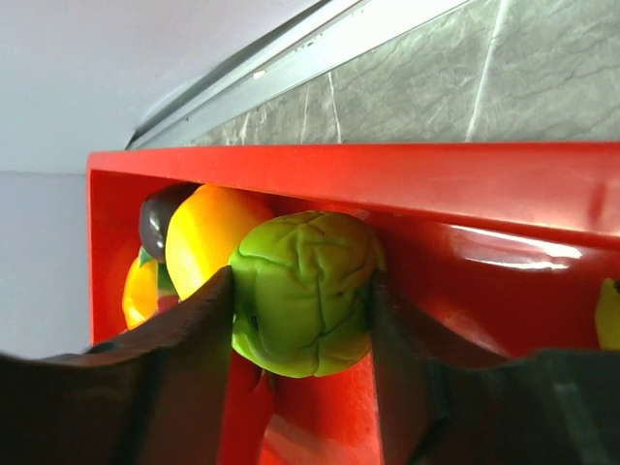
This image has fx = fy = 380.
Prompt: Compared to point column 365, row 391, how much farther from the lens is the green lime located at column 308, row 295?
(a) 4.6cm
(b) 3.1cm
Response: b

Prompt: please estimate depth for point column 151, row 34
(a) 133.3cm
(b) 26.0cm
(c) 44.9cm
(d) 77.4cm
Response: b

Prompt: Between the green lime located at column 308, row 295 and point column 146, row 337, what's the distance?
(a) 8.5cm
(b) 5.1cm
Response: b

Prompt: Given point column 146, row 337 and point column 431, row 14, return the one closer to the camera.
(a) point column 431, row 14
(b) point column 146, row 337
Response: b

